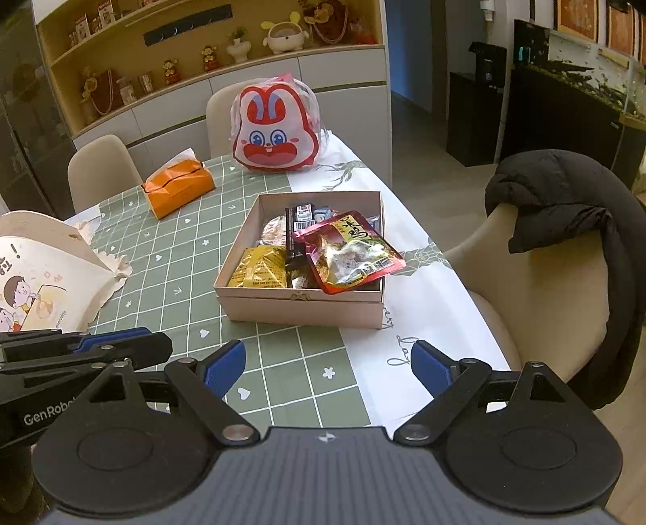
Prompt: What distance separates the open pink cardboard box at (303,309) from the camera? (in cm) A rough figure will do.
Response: Roughly 35 centimetres.

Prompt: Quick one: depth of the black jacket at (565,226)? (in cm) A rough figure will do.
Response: Roughly 42 centimetres.

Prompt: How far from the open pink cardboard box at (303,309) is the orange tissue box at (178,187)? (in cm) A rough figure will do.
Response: Roughly 44 centimetres.

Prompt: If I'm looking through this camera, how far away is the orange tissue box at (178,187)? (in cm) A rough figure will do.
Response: Roughly 59 centimetres.

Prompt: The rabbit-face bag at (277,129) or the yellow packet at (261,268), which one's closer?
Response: The yellow packet.

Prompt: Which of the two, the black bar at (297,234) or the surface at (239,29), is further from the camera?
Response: The surface at (239,29).

